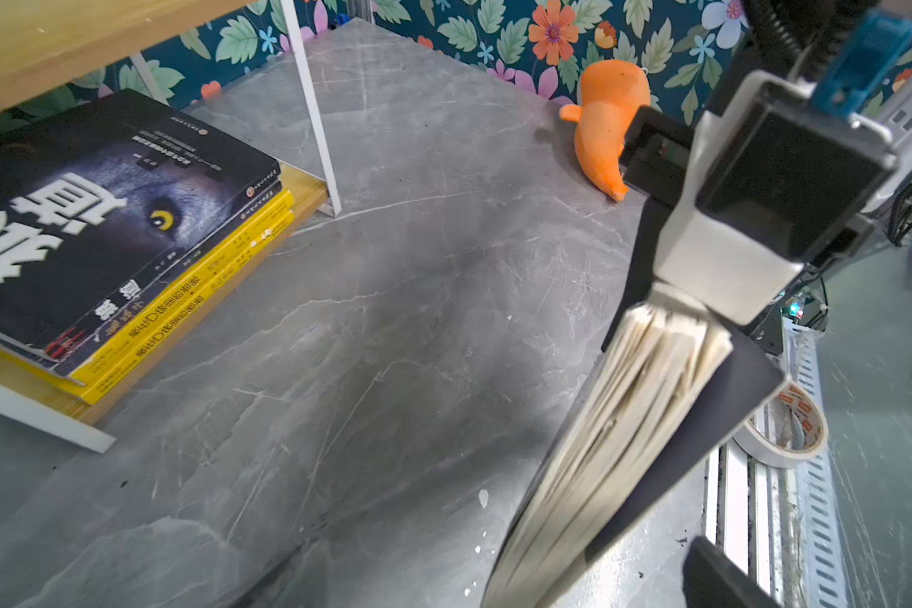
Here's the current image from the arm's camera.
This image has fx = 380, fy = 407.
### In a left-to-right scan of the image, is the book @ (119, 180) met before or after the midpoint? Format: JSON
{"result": "before"}

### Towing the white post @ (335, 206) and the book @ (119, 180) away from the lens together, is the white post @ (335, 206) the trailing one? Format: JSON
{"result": "no"}

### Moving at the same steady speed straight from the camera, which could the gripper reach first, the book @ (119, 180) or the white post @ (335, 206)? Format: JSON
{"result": "the book"}

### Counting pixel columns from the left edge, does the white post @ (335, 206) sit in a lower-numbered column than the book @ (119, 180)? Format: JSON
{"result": "no"}

